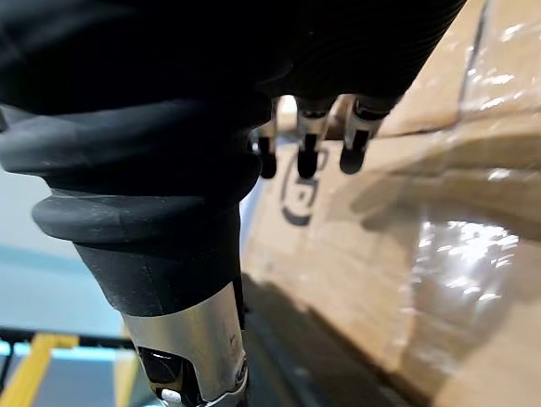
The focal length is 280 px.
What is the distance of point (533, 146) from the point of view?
9.9 cm

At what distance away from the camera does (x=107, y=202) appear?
54 mm

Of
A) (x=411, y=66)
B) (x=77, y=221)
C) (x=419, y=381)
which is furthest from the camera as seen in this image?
(x=419, y=381)

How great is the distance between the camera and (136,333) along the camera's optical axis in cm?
7.1

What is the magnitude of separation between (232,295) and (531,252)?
99mm

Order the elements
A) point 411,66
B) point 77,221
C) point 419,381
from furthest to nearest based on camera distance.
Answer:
point 419,381 > point 411,66 > point 77,221

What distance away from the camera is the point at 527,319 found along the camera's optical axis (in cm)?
8.9

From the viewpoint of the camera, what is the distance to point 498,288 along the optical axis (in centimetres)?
9.8

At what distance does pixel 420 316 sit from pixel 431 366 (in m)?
0.02

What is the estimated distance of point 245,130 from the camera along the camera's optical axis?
0.06 metres

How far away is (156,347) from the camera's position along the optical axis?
71 mm

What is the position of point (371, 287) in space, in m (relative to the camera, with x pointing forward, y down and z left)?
(0.151, 0.046, -0.055)

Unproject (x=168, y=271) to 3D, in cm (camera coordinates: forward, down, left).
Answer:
(6.3, 1.5, 2.3)

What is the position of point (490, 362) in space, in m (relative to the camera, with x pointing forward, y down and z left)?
(0.095, 0.055, -0.077)

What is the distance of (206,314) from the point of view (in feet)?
0.23

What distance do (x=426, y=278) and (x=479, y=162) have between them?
0.175 ft

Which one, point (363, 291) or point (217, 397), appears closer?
point (217, 397)

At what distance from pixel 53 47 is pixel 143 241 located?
3.5 cm

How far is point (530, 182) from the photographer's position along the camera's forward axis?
3.83 inches

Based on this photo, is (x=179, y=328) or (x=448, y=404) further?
(x=448, y=404)

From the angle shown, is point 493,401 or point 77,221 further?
point 493,401

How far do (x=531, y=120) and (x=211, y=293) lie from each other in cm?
12.4

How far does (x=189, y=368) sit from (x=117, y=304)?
1.05 inches
